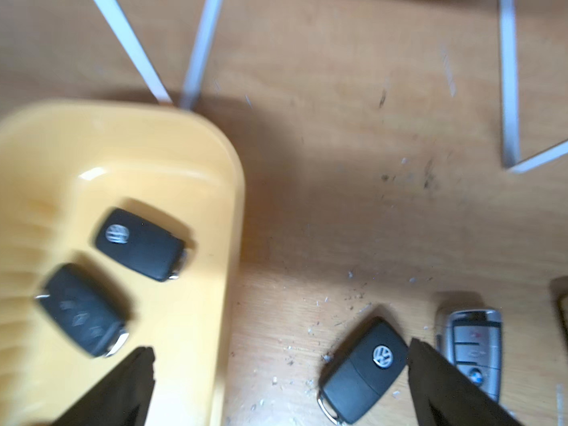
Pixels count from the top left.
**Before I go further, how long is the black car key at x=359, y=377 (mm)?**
72 millimeters

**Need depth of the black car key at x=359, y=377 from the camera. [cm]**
17.6 centimeters

